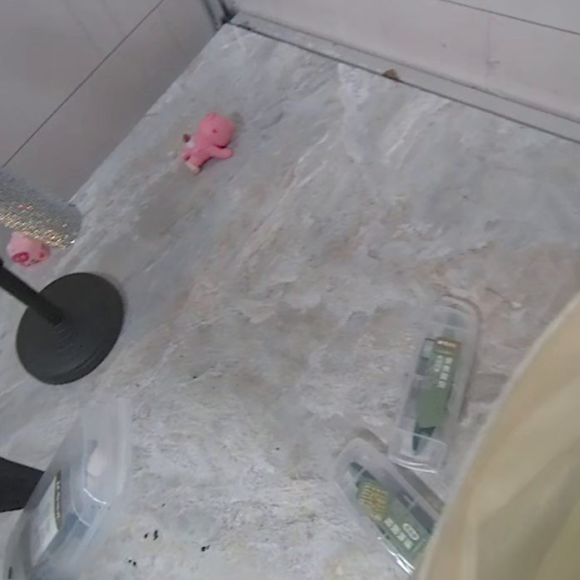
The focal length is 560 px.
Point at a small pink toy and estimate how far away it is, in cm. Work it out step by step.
Location: (208, 145)
Opposite edges: (188, 165), (231, 123)
Size in pixels = sqrt((231 - 188)^2 + (165 - 123)^2) = 60 px
Real size ≈ 6.6 cm
Depth = focal length * real size / size in pixels = 560 * 6.6 / 60 = 61.6 cm
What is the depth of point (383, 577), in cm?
41.6
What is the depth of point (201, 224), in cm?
61.2
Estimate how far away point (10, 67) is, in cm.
61.2
